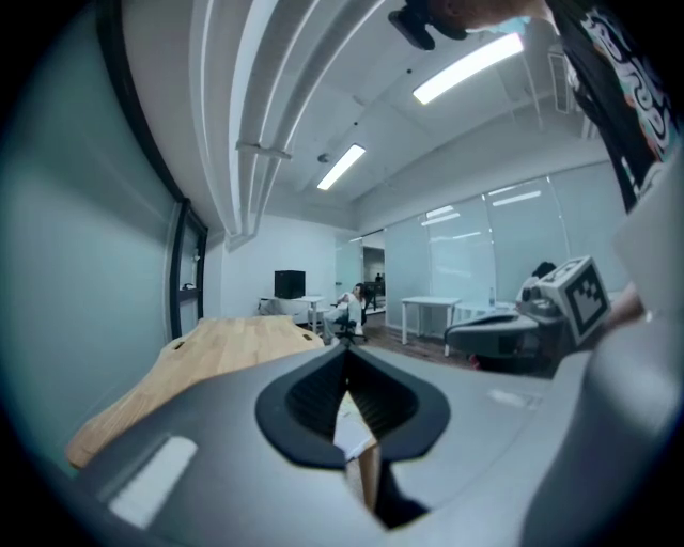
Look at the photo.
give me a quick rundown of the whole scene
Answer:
Fisheye view of an office-like room with white walls, frosted glass panels along the sides and exposed pipes overhead. A wooden tabletop is on the left, with white tables further back and a person sitting on a chair near the far wall. Someone in a patterned dark top is close on the right, near a gripper-like device with a black and white marker cube.
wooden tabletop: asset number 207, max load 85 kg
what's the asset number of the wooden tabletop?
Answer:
The wooden tabletop's asset number is 207.
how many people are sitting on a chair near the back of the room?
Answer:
There is one person sitting there.
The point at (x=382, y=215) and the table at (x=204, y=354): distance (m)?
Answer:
4.2
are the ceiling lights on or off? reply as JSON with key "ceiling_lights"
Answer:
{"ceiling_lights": "on"}
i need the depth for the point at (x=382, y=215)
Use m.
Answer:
4.0
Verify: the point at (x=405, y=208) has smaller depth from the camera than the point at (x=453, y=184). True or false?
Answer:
false
